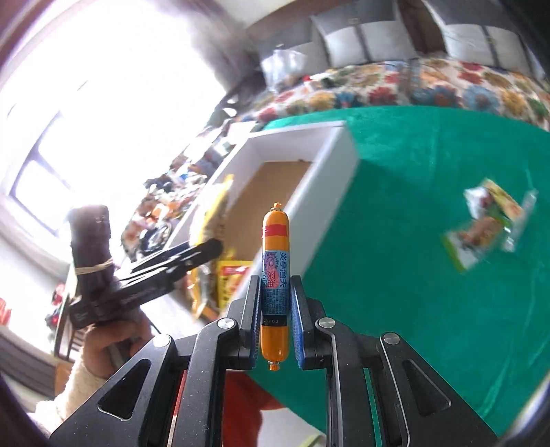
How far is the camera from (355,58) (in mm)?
860

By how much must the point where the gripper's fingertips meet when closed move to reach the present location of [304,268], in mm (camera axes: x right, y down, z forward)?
(53, 31, 220)

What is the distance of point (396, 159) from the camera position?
1.186 ft

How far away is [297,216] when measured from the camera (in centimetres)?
30.6

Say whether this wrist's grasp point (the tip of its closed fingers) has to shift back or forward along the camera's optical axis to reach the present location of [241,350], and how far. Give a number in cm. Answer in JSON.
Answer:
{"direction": "back", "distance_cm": 6.0}

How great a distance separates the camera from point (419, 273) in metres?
0.24

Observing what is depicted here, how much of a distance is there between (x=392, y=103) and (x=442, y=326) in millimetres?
827

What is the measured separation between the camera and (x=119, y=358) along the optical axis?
14.8 centimetres

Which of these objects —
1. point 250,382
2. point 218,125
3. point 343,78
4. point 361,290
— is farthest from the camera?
point 218,125

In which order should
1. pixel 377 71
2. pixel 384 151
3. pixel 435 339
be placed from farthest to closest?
pixel 377 71, pixel 384 151, pixel 435 339

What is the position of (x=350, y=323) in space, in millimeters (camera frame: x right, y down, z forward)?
(111, 135, 264)

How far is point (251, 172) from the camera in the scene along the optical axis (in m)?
0.60

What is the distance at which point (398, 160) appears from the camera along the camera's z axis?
35.7 centimetres

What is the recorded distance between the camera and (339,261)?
32.7cm

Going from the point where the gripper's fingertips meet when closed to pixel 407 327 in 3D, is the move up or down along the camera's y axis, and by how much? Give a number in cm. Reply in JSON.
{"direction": "down", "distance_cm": 9.3}

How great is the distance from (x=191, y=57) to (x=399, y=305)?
7.119ft

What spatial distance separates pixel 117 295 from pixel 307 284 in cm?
27.9

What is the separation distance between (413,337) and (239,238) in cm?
40.9

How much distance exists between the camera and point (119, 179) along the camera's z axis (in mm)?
1611

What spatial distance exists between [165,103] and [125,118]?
1.322 feet

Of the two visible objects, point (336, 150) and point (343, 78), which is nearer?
point (336, 150)

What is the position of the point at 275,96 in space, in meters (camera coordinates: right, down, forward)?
(0.026, -0.885, 1.230)

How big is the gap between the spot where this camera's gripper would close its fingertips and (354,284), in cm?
21.0

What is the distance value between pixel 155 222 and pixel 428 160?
114.0cm

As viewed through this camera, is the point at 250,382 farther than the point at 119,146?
No

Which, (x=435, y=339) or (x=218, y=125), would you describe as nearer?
(x=435, y=339)

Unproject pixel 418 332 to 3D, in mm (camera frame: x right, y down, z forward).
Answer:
(189, 134, 200)
